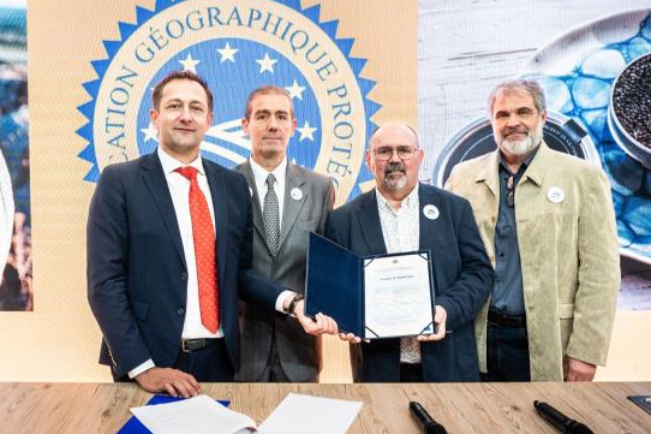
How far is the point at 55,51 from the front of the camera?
382 centimetres

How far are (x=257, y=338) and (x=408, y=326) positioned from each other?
2.76 feet

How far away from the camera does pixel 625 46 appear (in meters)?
3.76

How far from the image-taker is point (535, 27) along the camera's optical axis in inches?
148

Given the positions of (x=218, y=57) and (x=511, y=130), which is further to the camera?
(x=218, y=57)

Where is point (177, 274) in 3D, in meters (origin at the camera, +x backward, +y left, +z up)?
(-2.16, 0.55, -0.21)

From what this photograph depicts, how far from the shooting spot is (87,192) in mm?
3871

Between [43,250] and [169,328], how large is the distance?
219 cm

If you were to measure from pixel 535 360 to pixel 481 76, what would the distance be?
2.05 m

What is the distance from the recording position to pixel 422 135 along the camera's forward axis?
380 cm

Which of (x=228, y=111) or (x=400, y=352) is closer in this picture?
(x=400, y=352)

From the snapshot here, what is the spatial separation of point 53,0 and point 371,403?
348 centimetres

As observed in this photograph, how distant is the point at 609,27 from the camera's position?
3752 mm

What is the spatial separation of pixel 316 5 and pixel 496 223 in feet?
6.76

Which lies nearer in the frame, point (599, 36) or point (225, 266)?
point (225, 266)

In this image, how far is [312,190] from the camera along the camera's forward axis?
9.18 ft

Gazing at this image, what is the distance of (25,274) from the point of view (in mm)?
3909

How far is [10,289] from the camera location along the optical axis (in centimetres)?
392

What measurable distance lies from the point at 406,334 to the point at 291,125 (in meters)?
1.25

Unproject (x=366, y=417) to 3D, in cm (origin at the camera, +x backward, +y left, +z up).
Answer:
(-154, -11, -53)

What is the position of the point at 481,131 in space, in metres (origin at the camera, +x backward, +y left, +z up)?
(-3.81, -1.04, 0.57)
